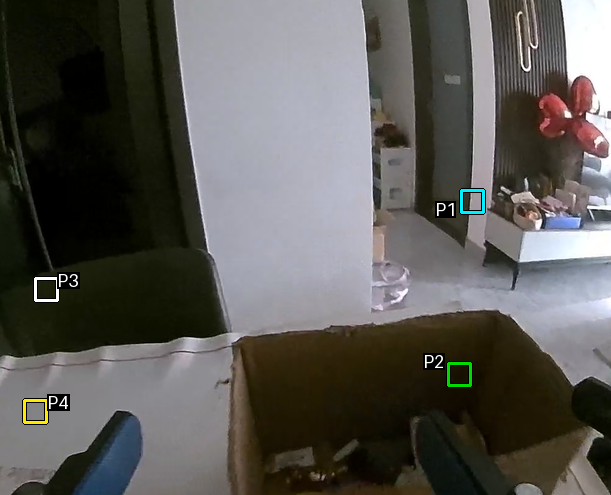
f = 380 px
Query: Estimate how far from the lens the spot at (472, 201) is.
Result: About 2.51 meters
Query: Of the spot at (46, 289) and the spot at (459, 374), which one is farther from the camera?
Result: The spot at (46, 289)
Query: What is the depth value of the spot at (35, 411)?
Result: About 0.39 meters
